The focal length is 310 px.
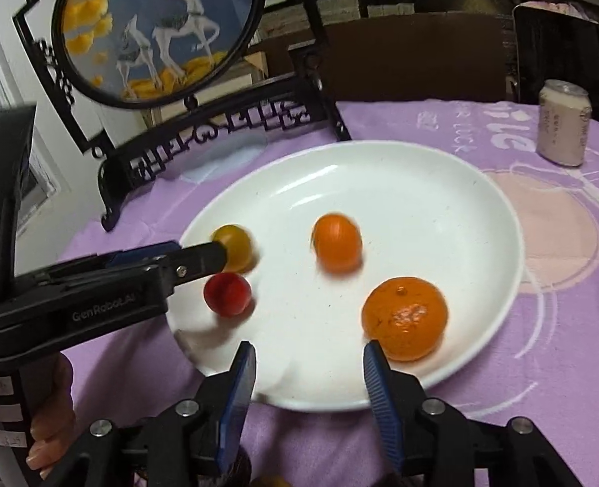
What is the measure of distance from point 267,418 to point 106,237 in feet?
1.269

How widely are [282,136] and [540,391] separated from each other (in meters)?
0.452

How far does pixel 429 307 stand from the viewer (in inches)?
5.32

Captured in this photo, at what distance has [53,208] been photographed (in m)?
0.984

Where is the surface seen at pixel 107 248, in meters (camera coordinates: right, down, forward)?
(-0.271, 0.001, 0.374)

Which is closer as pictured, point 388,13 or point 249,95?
point 249,95

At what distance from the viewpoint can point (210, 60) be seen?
350 mm

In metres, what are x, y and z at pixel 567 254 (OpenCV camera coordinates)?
(0.199, 0.003, 0.165)

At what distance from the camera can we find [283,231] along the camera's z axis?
10.53 inches

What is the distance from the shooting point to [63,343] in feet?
0.267

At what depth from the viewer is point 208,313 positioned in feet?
0.683

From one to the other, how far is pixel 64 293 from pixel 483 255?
0.225m

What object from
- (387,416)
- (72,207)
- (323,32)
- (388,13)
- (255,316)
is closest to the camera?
(387,416)

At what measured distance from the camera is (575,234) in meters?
0.174

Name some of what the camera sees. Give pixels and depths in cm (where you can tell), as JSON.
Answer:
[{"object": "red fruit", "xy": [227, 294], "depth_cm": 19.1}, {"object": "pale drink can", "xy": [563, 122]}, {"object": "white oval plate", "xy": [442, 185], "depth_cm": 23.8}, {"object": "mandarin", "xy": [405, 318], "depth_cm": 13.6}, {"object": "yellow-orange fruit", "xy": [234, 245]}]

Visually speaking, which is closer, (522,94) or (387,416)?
(387,416)

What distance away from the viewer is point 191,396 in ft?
0.571

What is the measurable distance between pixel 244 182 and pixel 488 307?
0.786 ft
